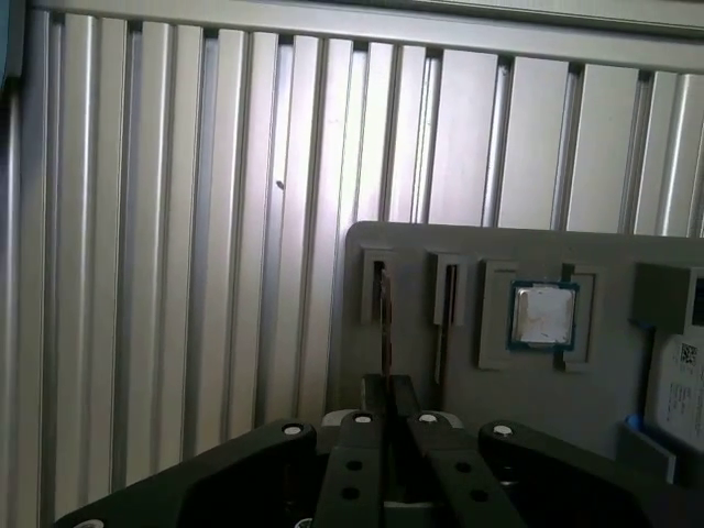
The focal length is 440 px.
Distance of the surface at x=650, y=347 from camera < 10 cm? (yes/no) No
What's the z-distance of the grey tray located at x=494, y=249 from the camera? Close to 23.4 cm.
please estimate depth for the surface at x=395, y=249 Around 23.0 cm.
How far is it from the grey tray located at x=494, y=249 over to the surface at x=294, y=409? approx 14.3 cm
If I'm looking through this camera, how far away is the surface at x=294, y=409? I'd say 24.7 cm.
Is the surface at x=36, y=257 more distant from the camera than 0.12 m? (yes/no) Yes
